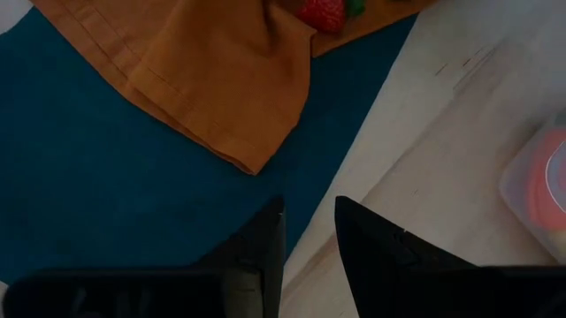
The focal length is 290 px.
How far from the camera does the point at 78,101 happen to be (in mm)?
183

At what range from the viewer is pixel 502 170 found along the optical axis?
0.688 feet

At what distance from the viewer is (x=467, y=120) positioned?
0.213 metres

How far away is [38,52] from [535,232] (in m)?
0.363

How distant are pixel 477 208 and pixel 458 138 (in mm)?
52

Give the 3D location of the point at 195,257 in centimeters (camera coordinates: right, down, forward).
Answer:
(-5.5, 5.9, 17.5)

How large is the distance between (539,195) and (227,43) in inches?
9.67

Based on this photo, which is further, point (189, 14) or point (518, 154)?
point (518, 154)

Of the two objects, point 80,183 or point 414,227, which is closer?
point 80,183

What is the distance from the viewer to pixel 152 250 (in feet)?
0.569

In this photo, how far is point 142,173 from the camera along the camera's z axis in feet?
0.590

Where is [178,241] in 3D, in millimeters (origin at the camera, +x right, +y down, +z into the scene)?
(-66, 49, 176)

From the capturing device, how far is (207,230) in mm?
178

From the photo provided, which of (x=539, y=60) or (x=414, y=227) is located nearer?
(x=414, y=227)

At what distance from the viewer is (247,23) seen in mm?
189

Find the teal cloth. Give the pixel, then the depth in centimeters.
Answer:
[106, 177], 17.7 centimeters

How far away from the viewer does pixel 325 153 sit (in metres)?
0.195

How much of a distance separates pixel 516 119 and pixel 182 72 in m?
0.246
